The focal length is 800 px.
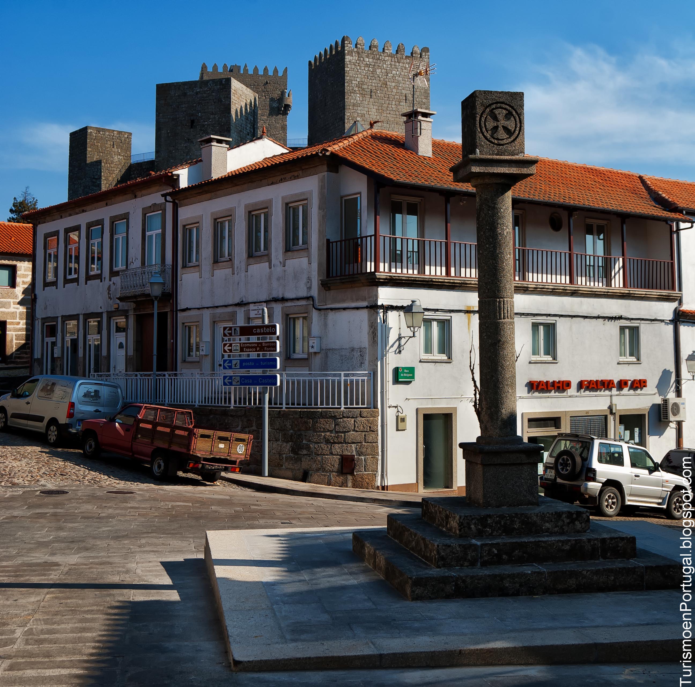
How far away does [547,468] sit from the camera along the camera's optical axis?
16.8m

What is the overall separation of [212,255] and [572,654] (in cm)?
1985

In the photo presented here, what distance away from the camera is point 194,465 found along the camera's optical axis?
16.7 metres

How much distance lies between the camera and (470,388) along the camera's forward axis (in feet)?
68.4

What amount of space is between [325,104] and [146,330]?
30.4 m

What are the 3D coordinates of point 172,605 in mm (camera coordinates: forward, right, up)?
(7469, -1631, -2434)

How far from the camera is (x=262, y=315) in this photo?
19625mm

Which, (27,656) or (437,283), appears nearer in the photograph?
(27,656)

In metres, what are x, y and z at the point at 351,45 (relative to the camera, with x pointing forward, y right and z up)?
(51.12, 0.28, 18.98)

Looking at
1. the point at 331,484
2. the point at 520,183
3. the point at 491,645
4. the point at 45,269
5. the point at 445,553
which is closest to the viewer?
the point at 491,645

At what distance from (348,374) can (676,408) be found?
11.2 metres

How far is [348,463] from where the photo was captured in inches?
719

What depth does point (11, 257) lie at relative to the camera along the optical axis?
36094mm

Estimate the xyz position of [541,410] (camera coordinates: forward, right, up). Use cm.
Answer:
(2214, 535, -184)

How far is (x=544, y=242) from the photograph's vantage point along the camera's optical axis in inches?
931

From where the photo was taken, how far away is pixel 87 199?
29062 millimetres

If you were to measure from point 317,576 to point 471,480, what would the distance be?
1.83 meters

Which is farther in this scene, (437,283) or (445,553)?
(437,283)

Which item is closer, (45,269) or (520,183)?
(520,183)

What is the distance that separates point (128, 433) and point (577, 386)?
494 inches

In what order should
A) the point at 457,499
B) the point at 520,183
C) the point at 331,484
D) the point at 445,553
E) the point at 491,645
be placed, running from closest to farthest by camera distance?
the point at 491,645
the point at 445,553
the point at 457,499
the point at 331,484
the point at 520,183

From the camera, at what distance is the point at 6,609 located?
279 inches

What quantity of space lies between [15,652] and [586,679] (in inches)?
163
